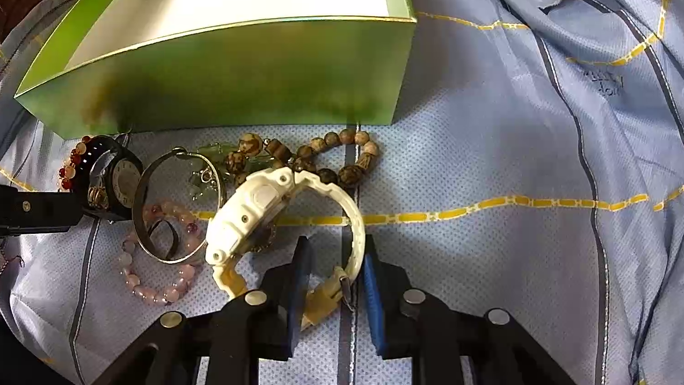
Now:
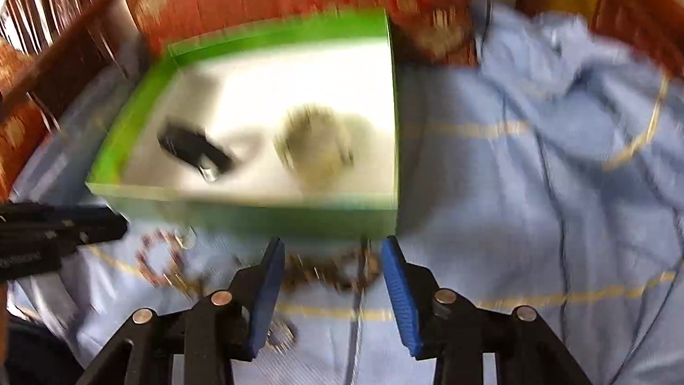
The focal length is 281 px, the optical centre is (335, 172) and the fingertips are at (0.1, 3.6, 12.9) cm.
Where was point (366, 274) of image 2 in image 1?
[359, 162]
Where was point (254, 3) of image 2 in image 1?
out of view
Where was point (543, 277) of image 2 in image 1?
[570, 177]
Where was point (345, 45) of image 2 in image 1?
out of view
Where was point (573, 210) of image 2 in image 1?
[586, 110]
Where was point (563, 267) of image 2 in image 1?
[586, 169]
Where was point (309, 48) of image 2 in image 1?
out of view
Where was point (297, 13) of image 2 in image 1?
out of view
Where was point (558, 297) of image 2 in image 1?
[589, 204]
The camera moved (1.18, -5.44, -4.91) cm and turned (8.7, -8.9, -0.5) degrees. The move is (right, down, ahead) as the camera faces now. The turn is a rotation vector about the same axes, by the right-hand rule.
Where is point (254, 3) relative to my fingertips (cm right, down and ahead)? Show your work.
Match in image 1: out of view, so can't triangulate
Estimated depth ≈ 24.5 cm
Right of the camera ≈ -8.4 cm
Down from the camera ≈ -17.6 cm
Offset = (right, down, depth) - fingertips = (-8.4, -17.6, 24.5) - (0.1, 3.6, 12.9) = (-8.5, -21.2, 11.6) cm
Between the fingers? no
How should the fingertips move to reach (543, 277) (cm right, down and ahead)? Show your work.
Match in image 1: (570, 177)
Lens distortion: too large to triangulate
Estimated depth ≈ 15.0 cm
Right of the camera ≈ 14.9 cm
Down from the camera ≈ 7.6 cm
Offset = (right, down, depth) - fingertips = (14.9, 7.6, 15.0) - (0.1, 3.6, 12.9) = (14.8, 4.0, 2.1) cm
Between the fingers? no
